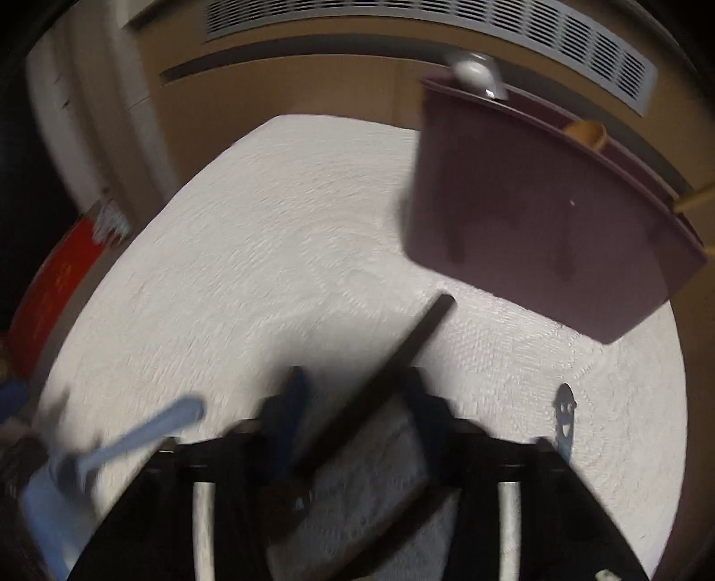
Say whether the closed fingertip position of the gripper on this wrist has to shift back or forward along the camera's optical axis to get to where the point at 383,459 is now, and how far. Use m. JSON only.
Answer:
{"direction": "back", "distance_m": 0.026}

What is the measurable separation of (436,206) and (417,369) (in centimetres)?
7.5

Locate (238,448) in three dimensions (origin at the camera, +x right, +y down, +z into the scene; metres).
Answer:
(-0.034, 0.042, 0.067)

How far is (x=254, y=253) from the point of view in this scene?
6.30 inches

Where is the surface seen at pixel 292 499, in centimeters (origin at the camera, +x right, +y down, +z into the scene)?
(-2.6, 8.2, 9.1)

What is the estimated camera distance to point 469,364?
0.414 ft

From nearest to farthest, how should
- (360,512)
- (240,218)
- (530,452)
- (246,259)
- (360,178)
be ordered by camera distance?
(530,452)
(360,512)
(246,259)
(240,218)
(360,178)

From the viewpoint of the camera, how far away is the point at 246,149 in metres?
0.238

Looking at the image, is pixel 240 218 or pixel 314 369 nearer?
pixel 314 369

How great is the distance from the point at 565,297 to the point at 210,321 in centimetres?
19.7

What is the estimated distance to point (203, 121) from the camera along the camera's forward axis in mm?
344

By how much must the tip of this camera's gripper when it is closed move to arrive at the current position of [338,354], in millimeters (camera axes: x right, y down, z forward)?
(-9, -12, -2)

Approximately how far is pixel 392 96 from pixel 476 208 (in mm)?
237

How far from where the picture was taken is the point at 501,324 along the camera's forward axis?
0.138m

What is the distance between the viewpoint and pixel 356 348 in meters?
0.130

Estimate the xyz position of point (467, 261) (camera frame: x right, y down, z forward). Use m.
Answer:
(0.060, -0.022, 0.138)

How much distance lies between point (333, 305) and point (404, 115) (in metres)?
0.260

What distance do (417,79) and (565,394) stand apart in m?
0.317

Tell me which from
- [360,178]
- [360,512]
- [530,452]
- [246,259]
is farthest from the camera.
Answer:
[360,178]

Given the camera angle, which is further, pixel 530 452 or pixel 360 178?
pixel 360 178

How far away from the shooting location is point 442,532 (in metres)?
0.083

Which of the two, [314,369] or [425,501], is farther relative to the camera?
[314,369]

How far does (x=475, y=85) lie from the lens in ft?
0.311

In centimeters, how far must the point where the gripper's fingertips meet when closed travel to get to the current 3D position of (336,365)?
1.3

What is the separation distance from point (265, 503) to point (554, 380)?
0.158 metres

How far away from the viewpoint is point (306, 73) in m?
0.248

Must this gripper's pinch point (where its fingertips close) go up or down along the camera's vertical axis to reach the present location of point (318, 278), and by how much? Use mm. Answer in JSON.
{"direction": "up", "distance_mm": 50}
